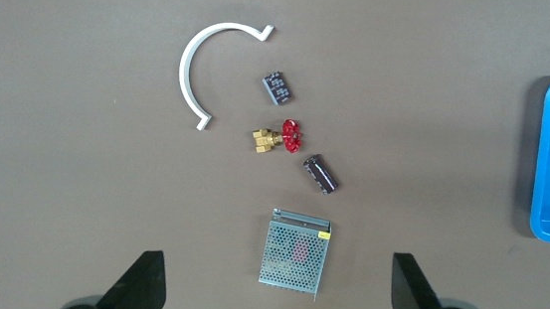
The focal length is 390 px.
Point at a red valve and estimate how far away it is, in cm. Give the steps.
Position in the image: (291, 134)
Opposite edges: (292, 119), (292, 152)
Size in pixels = 152 - 119 = 33 px
Physical size: about 5.0 cm
Distance = focal length * physical size / size in pixels = 390 * 5.0 / 33 = 59.1 cm
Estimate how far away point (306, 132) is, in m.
0.63
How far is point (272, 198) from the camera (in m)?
0.65
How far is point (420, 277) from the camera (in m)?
0.13
